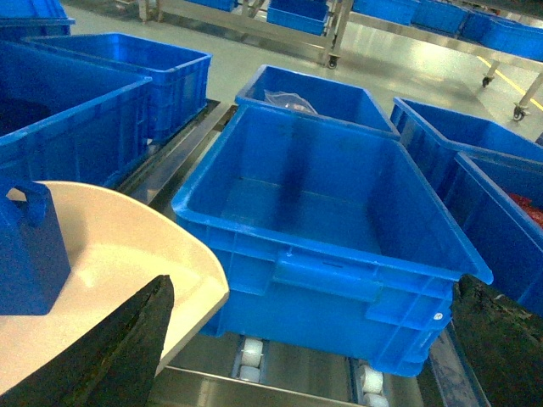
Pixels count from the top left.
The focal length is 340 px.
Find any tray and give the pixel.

(128, 264)

